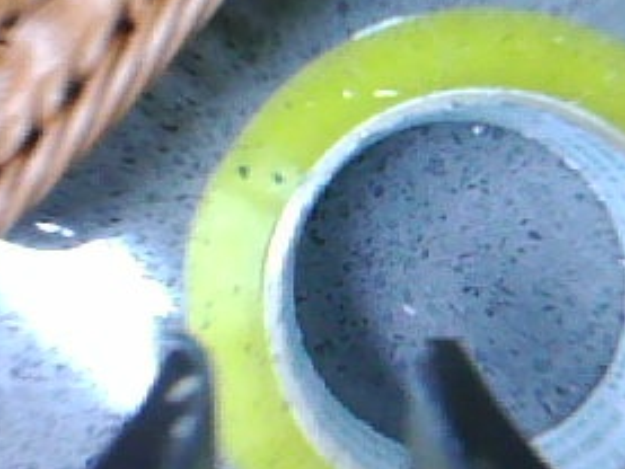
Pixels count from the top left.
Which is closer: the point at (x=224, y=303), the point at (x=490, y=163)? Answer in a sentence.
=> That's the point at (x=224, y=303).
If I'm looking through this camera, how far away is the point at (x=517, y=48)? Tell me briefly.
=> Close to 20.5 centimeters.
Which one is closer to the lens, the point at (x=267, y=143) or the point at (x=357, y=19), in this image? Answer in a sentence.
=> That would be the point at (x=267, y=143).
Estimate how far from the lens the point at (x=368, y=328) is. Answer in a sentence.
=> I'd estimate 25.4 centimeters.
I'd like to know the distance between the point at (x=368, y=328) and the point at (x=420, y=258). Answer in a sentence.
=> That's roughly 2.0 centimeters.
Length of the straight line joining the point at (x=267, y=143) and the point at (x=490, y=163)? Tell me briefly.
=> Around 6.7 centimeters.
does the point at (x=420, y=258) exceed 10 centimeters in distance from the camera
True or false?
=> true
